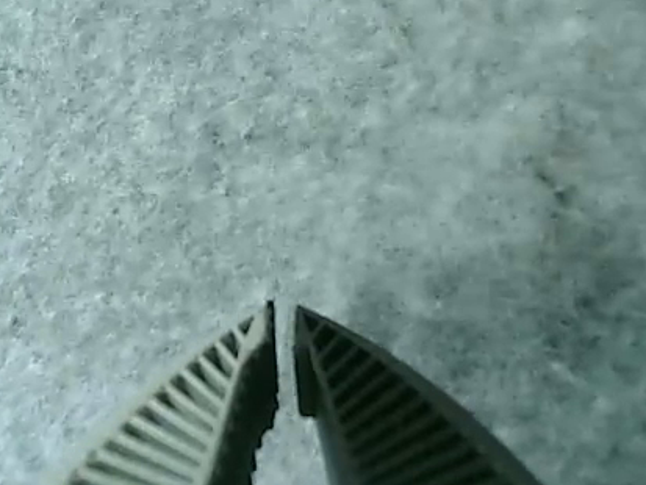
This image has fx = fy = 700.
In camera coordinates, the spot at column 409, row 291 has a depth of 0.14 m.
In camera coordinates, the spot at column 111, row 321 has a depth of 0.16 m.
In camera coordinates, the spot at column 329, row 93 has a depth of 0.15 m.
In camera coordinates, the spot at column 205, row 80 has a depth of 0.16 m.
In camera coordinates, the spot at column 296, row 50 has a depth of 0.16 m.
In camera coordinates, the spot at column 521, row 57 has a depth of 0.14 m.
